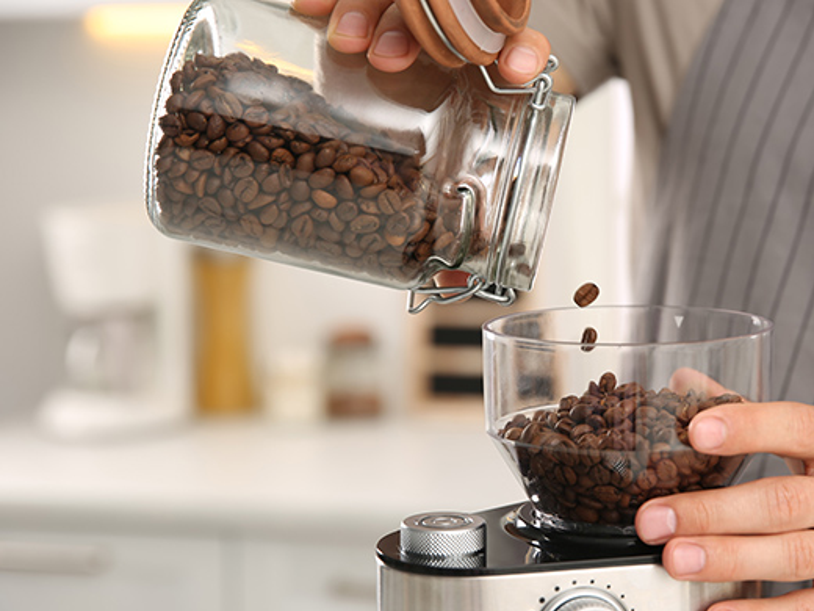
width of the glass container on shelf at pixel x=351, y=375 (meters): 0.07
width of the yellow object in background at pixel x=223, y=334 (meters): 0.07
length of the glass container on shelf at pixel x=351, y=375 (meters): 0.12
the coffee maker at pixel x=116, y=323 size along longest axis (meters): 0.30
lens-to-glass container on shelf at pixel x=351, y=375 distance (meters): 2.23
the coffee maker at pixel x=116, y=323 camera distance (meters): 2.13
